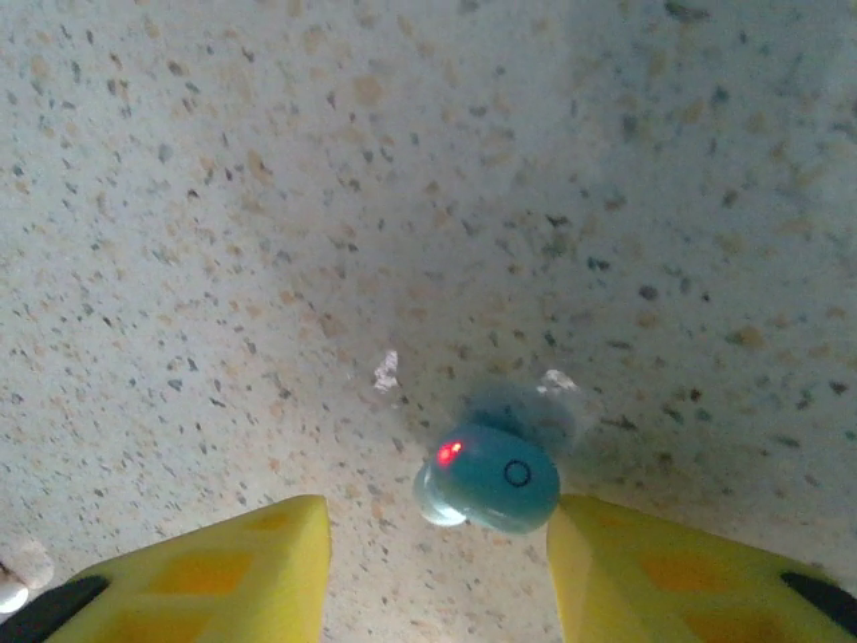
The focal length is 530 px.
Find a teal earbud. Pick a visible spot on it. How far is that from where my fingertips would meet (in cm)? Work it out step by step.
Where the fingertips would meet: at (438, 521), depth ≈ 9.3 cm
Teal earbud: at (489, 477), depth ≈ 8.7 cm
Ahead = object depth - fingertip depth = 8.7 - 9.3 = -0.6 cm
Right of the fingertips ≈ 0.8 cm
Down from the fingertips ≈ -1.0 cm
Distance = sqrt(ahead^2 + right^2 + down^2) = sqrt((-0.6)^2 + 0.8^2 + (-1.0)^2) = 1.4 cm
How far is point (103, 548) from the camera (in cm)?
18.0
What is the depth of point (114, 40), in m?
0.085
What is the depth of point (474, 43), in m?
0.066
